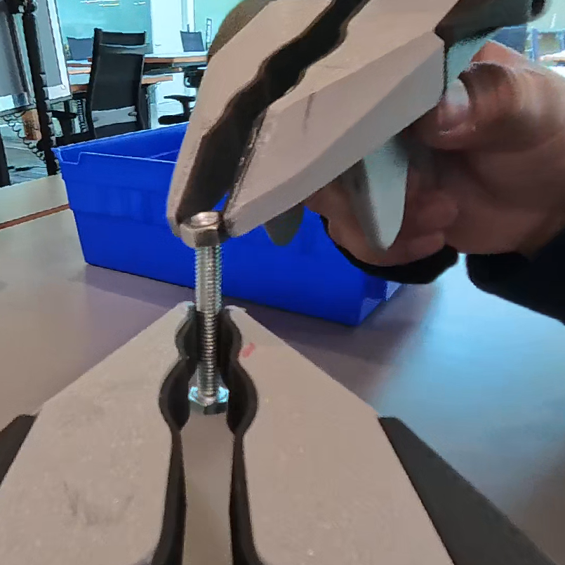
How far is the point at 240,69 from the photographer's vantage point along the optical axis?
0.509 ft

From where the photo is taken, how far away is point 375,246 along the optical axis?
17.1 cm

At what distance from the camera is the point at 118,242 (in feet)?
1.596

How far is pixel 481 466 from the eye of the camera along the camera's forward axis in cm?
27.5

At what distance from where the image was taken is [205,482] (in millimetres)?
249

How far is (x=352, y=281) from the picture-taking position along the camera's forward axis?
396 mm

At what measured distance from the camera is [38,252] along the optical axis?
1.786ft

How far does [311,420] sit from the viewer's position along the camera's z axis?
94 mm

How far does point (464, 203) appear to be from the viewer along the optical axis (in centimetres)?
23.2
